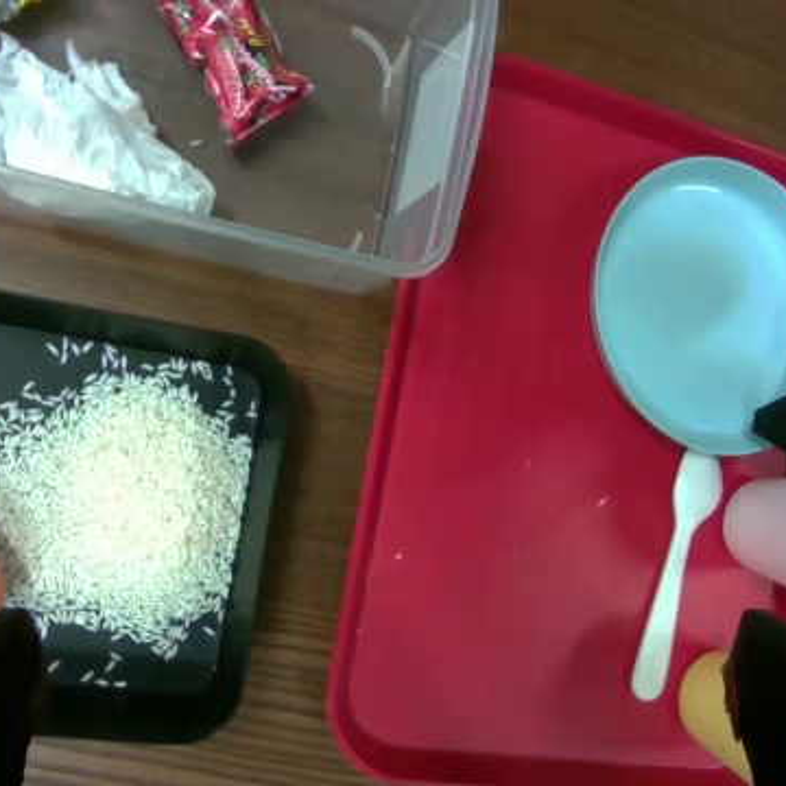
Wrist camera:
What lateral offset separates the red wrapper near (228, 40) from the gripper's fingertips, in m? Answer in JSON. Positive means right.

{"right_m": -0.082}

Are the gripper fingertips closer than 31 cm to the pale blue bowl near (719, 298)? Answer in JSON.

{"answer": false}

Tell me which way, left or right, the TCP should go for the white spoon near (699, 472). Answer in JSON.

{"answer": "right"}

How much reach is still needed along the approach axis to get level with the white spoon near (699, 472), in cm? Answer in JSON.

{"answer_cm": 29.9}

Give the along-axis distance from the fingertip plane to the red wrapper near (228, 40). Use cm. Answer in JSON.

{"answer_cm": 32.1}

